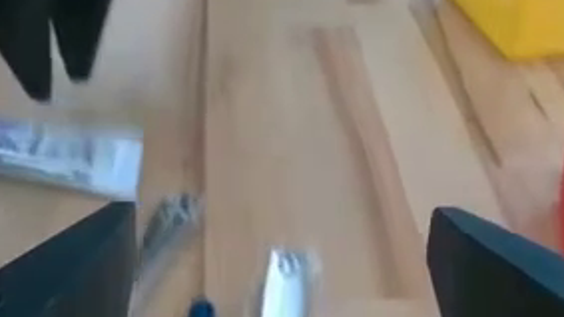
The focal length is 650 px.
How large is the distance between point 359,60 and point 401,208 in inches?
4.54

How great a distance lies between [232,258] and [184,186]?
0.147 ft

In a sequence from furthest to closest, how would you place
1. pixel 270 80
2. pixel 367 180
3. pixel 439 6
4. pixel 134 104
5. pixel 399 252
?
pixel 439 6 > pixel 270 80 > pixel 134 104 > pixel 367 180 > pixel 399 252

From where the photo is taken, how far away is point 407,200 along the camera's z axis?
0.301 metres

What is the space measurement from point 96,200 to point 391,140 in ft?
0.485

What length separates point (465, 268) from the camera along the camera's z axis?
95mm

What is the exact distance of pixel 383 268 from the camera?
0.893ft

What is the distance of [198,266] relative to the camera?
262 mm

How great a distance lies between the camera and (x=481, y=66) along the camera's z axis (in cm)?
38.8

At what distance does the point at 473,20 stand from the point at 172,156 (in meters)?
0.227

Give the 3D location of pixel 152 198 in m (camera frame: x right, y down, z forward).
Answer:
(-0.058, 0.017, 0.285)

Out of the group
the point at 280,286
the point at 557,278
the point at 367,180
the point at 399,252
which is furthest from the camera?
the point at 367,180

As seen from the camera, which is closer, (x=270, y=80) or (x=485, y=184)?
(x=485, y=184)

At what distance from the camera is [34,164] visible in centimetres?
27.9

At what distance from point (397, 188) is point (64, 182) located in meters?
0.152

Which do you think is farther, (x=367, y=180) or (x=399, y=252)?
(x=367, y=180)

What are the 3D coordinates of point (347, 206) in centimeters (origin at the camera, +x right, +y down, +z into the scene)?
(2.9, 2.1, 29.5)

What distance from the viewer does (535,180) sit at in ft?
1.053

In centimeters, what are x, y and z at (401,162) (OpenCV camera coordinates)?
(5.7, 0.1, 32.0)

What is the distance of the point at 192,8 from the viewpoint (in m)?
0.405

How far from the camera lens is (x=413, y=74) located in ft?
1.233

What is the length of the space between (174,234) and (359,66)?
16.8cm

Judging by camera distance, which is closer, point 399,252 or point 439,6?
point 399,252
